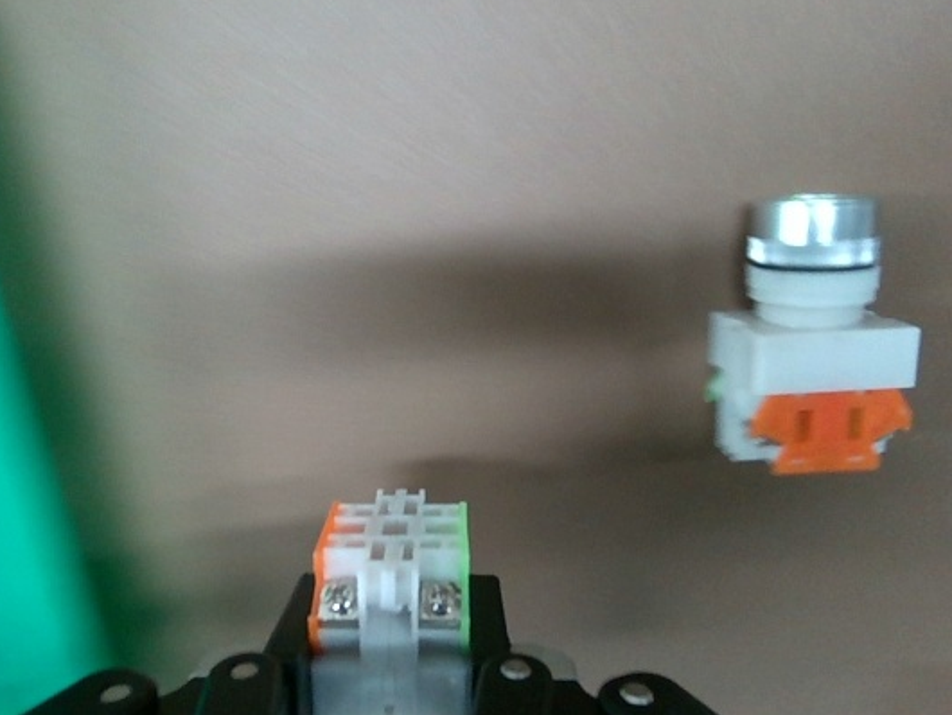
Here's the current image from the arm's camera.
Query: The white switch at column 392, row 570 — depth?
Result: Depth: 122 mm.
